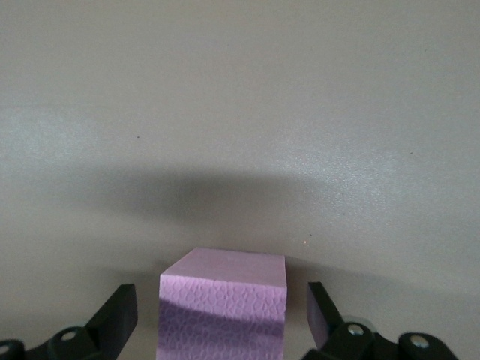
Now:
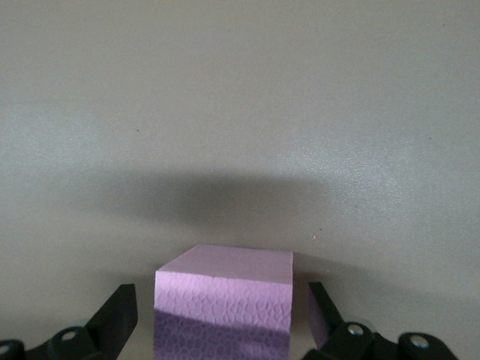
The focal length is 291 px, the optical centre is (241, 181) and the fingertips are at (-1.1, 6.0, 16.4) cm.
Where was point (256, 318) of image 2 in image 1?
[253, 318]
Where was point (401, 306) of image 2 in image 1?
[382, 305]
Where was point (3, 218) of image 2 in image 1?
[1, 219]
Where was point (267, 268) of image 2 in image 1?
[262, 271]
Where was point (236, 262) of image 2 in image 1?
[234, 266]
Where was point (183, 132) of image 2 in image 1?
[182, 139]
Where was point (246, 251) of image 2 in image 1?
[241, 255]
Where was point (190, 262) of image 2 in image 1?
[191, 266]
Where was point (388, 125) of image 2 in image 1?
[374, 140]
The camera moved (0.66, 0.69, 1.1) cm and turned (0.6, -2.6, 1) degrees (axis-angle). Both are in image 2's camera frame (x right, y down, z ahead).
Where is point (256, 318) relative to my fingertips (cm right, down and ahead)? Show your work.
Same point in image 1: (253, 318)
Lens distortion: small
Without the rotation = (253, 318) rotated by (-0.6, 2.6, -1) degrees = (269, 322)
Disparity in x = 269 - 256 = 13 px
Pixels from centre = 269 - 241 = 28 px
Depth = (focal length * move right - pixels from centre * move ahead) / disparity = (291 * 0.66 - 28 * 1.1) / 13 = (192.06 - 30.8) / 13 = 161.26 / 13 = 12.4 cm
Right of the camera = (x - centre x) * depth / focal length = (256 - 241) * 12.4 / 291 = 0.6 cm
Down from the camera = (y - centre y) * depth / focal length = (318 - 181) * 12.4 / 291 = 5.8 cm
From the fingertips = (right, down, depth) - fingertips = (0.6, 5.8, 12.4) - (-1.1, 6.0, 16.4) = (1.7, -0.2, -4.0) cm
Between the fingers? maybe
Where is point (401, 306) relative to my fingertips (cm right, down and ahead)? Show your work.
Same point in image 1: (382, 305)
Lens distortion: small
Without the rotation = (382, 305) rotated by (-0.6, 2.6, -1) degrees = (402, 309)
Disparity in y = 309 - 306 = 3 px, too small to triangulate
Estimated depth ≈ 16.7 cm
Right of the camera ≈ 9.3 cm
Down from the camera ≈ 7.3 cm
From the fingertips = (right, down, depth) - fingertips = (9.3, 7.3, 16.7) - (-1.1, 6.0, 16.4) = (10.4, 1.3, 0.3) cm
Between the fingers? no
